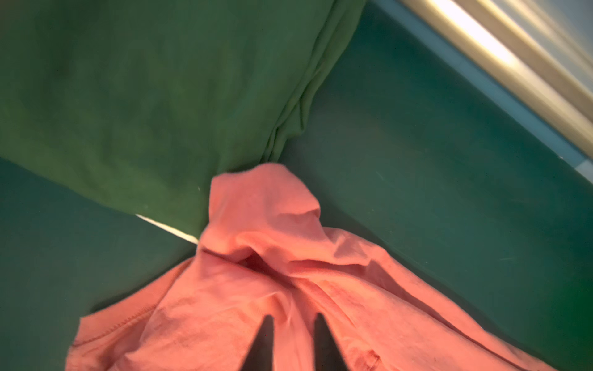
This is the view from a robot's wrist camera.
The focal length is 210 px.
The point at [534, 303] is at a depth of 24.7 cm.
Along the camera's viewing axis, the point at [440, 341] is 21.5 cm out.
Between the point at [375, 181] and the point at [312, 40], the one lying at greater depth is the point at [375, 181].
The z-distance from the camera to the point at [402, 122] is 22.2 cm.
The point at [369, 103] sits 21.7 cm from the camera.
